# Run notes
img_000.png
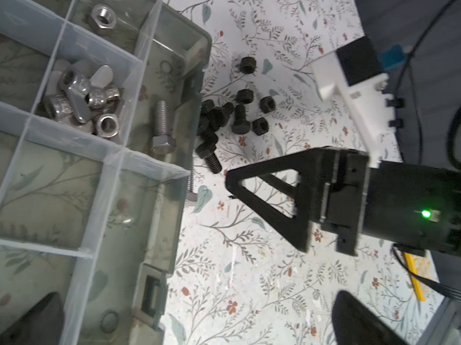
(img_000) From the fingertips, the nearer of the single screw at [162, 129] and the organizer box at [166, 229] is the organizer box.
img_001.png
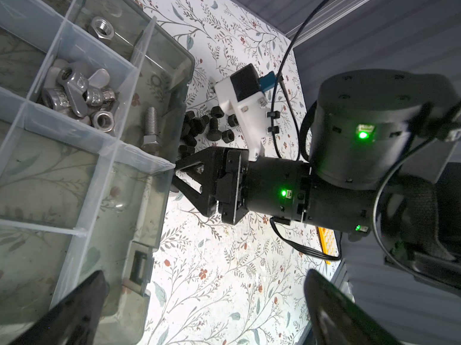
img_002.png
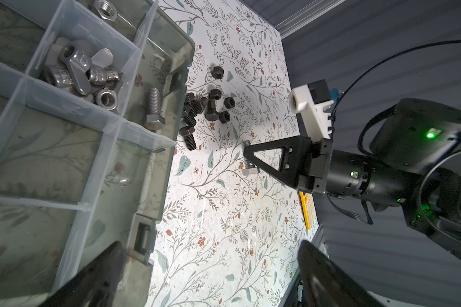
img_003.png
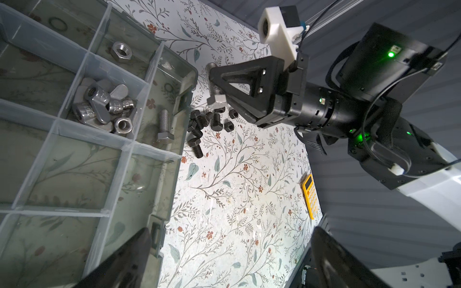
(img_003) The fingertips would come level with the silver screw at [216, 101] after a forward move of 13.6cm.
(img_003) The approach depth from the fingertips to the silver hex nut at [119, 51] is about 21.1cm.
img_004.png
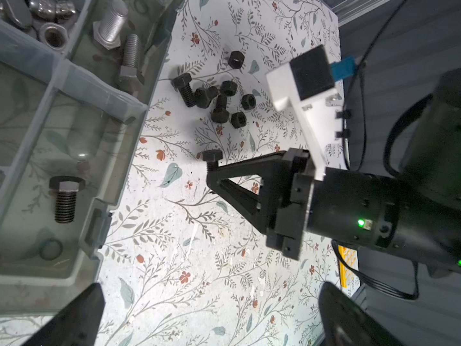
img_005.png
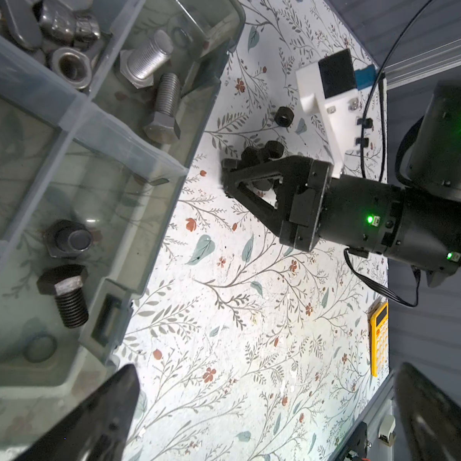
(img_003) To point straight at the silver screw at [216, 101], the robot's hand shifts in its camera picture up.
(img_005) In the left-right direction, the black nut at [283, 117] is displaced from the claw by 2.5cm right.
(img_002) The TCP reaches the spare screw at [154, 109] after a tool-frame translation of 6.9cm left, 3.1cm up and 16.2cm forward.
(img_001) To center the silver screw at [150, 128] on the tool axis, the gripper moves 6.2cm left and 1.9cm up.
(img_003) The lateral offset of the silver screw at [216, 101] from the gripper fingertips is 1.5cm left.
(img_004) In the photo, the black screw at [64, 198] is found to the left of the gripper.
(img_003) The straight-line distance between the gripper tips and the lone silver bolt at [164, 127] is 20.3cm.
